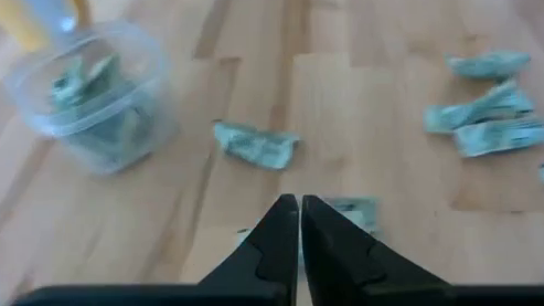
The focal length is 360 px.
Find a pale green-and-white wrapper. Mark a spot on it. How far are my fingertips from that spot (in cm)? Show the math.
Where the fingertips would meet: at (300, 210), depth ≈ 11.0 cm
Pale green-and-white wrapper: at (504, 104), depth ≈ 20.4 cm
Ahead = object depth − fingertip depth = 20.4 − 11.0 = 9.4 cm
Right of the fingertips ≈ 12.7 cm
Down from the fingertips ≈ -4.4 cm
Total distance = √(ahead² + right² + down²) = √(9.4² + 12.7² + (-4.4)²) = 16.4 cm
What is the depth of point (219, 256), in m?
0.18
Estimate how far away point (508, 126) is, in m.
0.19
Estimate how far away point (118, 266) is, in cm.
18.2
